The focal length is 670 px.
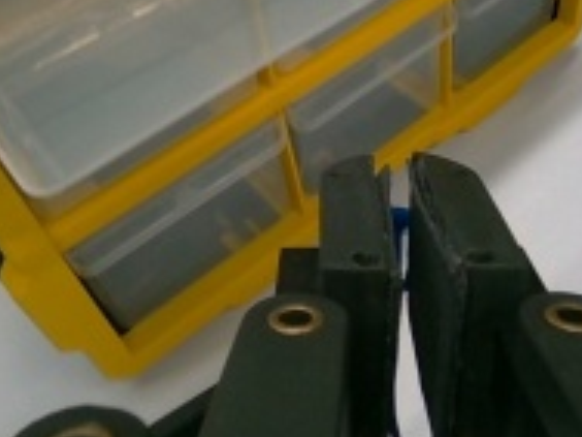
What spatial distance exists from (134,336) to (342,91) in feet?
0.540

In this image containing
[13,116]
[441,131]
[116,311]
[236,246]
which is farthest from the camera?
[441,131]

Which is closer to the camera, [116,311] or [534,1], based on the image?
[116,311]

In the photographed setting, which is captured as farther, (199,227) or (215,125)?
(199,227)

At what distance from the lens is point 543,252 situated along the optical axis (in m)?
0.374

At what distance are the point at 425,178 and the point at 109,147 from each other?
9.0 cm

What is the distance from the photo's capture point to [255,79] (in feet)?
1.010

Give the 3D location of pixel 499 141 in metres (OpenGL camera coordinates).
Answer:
(0.136, 0.050, -0.428)

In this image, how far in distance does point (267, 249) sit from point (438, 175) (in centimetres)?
27.4

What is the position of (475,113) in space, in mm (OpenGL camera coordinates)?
(120, 68, -427)

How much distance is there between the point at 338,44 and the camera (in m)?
0.327

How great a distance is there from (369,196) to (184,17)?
0.279ft

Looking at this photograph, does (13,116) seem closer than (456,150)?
Yes

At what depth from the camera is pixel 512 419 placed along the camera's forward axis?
77mm

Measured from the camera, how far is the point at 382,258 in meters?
0.081

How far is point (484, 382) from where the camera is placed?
82 millimetres

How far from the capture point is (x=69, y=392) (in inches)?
14.55

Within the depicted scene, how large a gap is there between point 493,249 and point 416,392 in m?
0.273

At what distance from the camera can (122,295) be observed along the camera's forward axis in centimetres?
34.0

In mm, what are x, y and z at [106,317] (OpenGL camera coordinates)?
(-87, -47, -328)

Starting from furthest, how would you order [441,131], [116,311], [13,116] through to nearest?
[441,131]
[116,311]
[13,116]

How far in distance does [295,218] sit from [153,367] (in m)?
0.111

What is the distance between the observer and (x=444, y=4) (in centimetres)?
35.5
